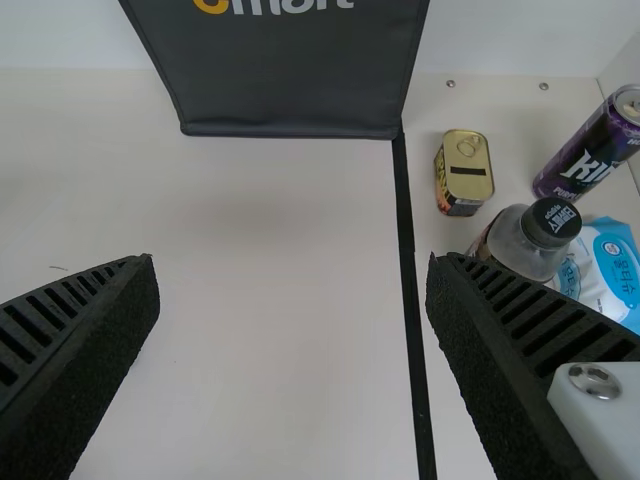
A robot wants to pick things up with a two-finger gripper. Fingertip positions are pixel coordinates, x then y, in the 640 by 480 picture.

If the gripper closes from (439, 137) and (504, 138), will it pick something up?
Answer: No

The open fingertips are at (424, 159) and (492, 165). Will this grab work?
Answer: Yes

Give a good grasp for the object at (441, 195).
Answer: [[425, 188], [496, 194]]

